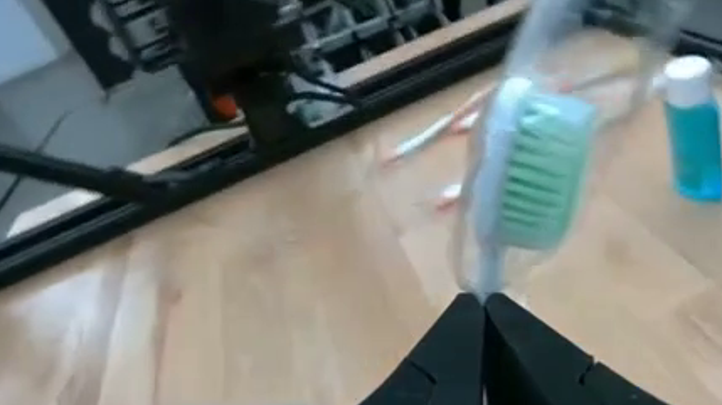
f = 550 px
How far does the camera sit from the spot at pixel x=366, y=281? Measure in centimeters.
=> 37.6 centimeters
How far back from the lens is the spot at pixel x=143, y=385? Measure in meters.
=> 0.378 meters
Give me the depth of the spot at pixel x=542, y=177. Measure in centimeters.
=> 8.7 centimeters
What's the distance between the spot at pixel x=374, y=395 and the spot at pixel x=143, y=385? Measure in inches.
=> 14.2 inches
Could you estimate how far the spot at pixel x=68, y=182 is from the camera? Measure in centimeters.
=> 53.3 centimeters
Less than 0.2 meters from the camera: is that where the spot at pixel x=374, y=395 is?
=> yes
